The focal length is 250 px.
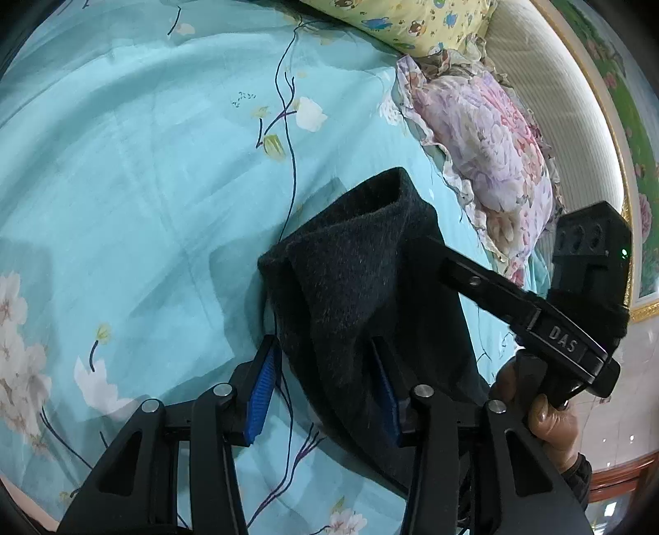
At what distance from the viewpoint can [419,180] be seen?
0.810ft

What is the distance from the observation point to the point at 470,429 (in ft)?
0.197

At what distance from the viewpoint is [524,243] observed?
36.7 centimetres

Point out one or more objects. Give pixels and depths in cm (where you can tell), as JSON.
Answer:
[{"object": "black pants", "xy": [363, 288], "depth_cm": 10.7}, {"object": "turquoise bedsheet", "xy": [136, 173], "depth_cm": 7.9}, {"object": "pale padded headboard", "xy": [548, 82]}]

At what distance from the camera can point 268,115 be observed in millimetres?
129

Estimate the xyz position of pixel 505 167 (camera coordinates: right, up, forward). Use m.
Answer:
(0.287, 0.172, 0.302)

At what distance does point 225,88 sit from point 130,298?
12.4 cm

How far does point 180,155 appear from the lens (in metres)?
0.093

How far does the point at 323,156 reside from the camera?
152mm

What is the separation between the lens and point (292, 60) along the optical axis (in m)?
0.147

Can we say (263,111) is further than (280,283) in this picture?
Yes

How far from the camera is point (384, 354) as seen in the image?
97 mm

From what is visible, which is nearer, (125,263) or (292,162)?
(125,263)

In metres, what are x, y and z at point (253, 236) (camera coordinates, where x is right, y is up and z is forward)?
(-0.034, 0.018, 0.114)

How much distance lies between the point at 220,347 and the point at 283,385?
3.6 cm

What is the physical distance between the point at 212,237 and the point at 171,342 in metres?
0.047

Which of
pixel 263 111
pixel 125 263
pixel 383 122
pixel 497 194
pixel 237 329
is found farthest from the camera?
pixel 497 194

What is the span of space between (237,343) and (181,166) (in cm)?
8.3
